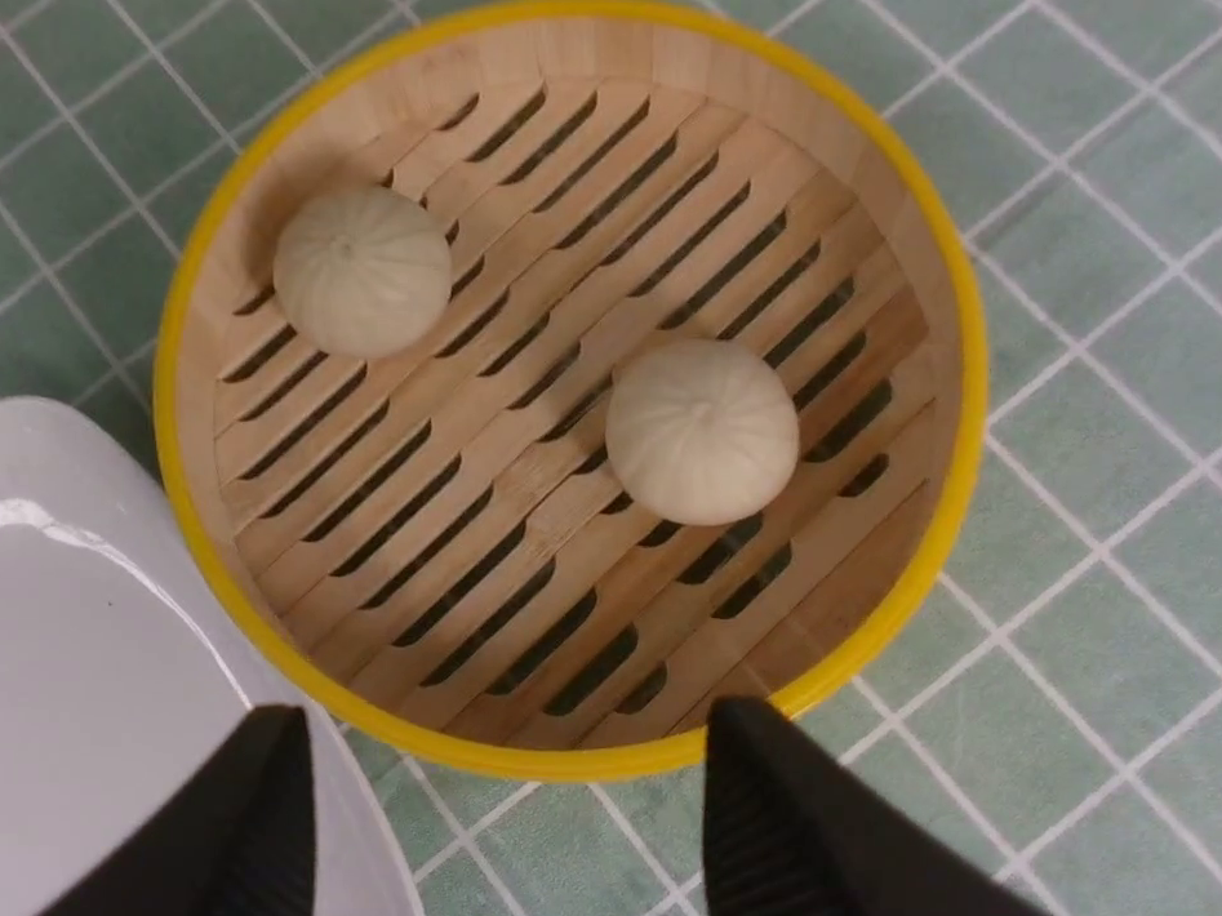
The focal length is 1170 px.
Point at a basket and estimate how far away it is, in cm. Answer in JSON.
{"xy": [674, 191], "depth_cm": 37.9}
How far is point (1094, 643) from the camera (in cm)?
34.8
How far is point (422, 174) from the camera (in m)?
0.39
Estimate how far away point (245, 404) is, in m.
0.37
